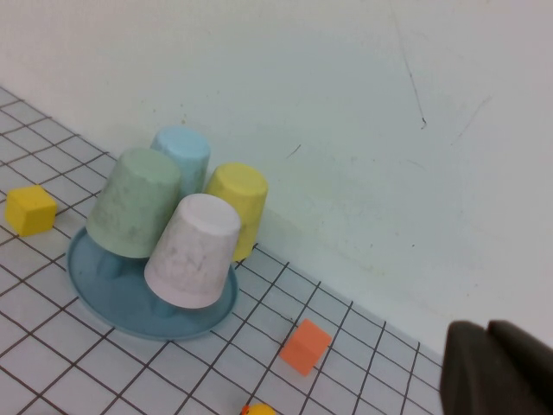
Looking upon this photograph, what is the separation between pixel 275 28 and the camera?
479mm

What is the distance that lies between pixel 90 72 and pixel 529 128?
44.2 cm

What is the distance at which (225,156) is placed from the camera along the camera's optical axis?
0.561 m

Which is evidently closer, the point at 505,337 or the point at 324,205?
the point at 505,337

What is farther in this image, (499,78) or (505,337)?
(499,78)

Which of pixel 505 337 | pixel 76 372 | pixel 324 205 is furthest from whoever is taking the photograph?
pixel 324 205

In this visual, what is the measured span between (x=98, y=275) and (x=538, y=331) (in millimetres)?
428

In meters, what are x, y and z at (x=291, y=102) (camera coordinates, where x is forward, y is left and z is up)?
(0.506, -0.021, 0.108)

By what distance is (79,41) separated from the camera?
0.562m

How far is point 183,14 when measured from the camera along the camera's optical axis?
19.92 inches

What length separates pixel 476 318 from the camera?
1.774 feet

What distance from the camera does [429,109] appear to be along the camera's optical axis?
46.2cm

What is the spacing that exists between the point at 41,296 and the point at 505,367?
0.411 m

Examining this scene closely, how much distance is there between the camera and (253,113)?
526 millimetres

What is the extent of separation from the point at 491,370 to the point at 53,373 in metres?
0.366

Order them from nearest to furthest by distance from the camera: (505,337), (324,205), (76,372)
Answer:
(505,337) → (76,372) → (324,205)

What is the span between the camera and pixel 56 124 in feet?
2.004

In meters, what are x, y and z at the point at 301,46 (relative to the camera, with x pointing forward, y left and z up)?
(0.478, -0.030, 0.153)

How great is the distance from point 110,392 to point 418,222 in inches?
12.51

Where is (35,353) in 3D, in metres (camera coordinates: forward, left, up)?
(0.393, 0.174, -0.104)

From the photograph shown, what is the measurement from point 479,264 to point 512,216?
0.061m

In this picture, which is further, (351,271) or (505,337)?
(351,271)

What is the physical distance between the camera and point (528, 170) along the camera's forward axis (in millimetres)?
456
